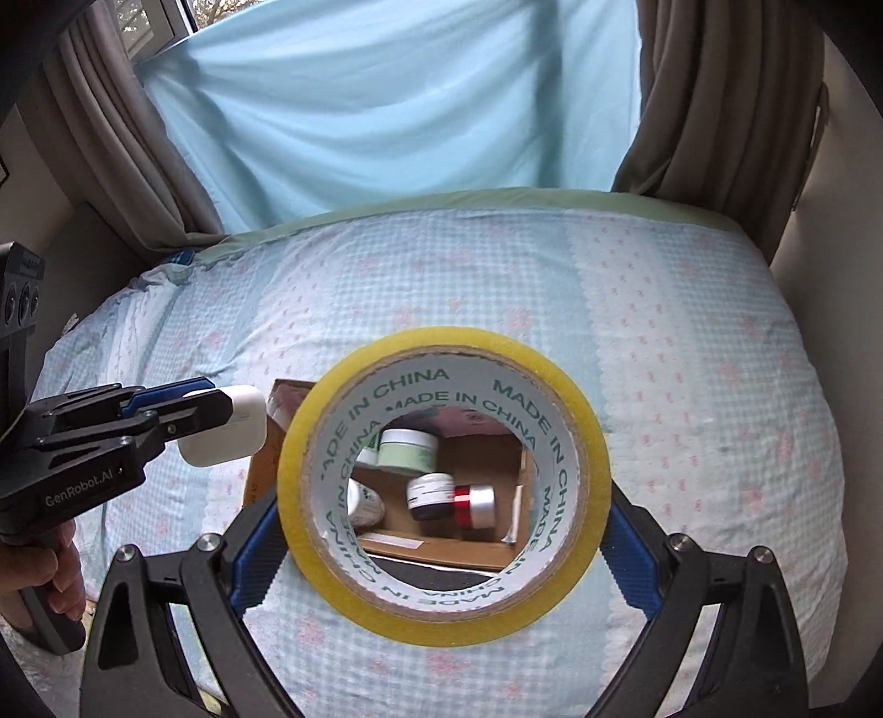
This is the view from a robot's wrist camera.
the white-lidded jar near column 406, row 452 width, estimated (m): 0.064
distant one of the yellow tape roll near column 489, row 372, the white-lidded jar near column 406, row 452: white-lidded jar
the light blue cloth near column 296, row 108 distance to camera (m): 0.615
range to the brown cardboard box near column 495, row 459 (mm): 402
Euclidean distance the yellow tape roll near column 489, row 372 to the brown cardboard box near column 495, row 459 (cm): 32.1
